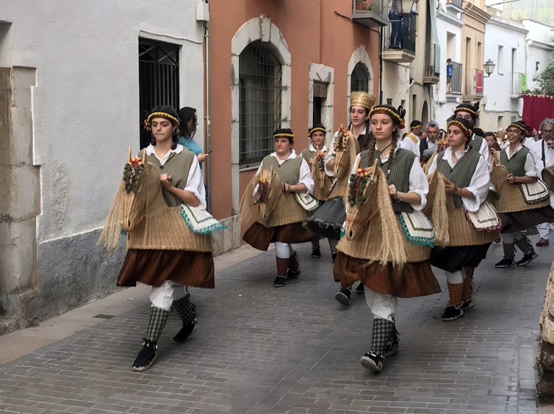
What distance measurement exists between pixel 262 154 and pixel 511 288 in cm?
540

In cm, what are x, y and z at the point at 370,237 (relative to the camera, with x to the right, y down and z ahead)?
(66, 21, 530)

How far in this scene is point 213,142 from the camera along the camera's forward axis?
10.4 m

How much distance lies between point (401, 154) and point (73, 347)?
2972mm

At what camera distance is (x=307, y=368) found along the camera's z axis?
18.2 ft

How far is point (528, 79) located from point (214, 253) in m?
33.1

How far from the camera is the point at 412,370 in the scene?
217 inches

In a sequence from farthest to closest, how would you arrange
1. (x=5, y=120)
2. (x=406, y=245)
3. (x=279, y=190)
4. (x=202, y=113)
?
1. (x=202, y=113)
2. (x=279, y=190)
3. (x=5, y=120)
4. (x=406, y=245)

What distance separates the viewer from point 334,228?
20.7ft

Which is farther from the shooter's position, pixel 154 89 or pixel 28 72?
pixel 154 89

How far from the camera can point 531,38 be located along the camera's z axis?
3931 centimetres

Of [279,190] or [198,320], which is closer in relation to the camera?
[198,320]

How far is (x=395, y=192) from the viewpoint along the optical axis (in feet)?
17.1

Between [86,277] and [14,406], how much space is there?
2.73 metres

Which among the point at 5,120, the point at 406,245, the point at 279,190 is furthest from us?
the point at 279,190

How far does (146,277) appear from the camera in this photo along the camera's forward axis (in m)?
5.54

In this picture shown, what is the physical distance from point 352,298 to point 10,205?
11.4ft

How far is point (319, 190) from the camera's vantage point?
9.38m

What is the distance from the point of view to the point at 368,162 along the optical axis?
559cm

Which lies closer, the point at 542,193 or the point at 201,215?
the point at 201,215

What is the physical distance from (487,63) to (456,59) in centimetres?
271

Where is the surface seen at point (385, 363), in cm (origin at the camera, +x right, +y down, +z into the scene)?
(81, 118, 567)

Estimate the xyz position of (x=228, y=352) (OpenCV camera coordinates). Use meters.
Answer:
(-0.38, 1.14, 5.91)
